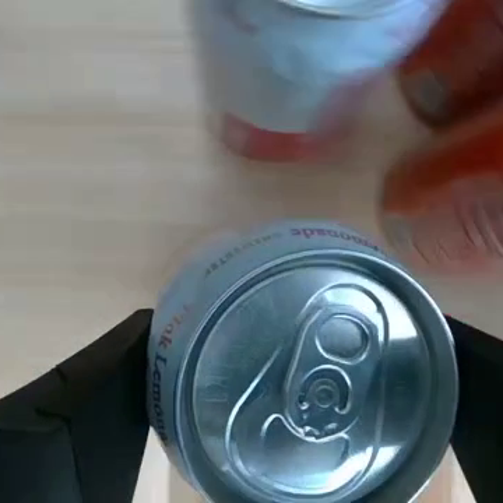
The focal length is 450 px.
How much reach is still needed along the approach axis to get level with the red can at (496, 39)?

approx. 6.4 cm

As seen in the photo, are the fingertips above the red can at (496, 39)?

no

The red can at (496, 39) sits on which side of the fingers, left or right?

right

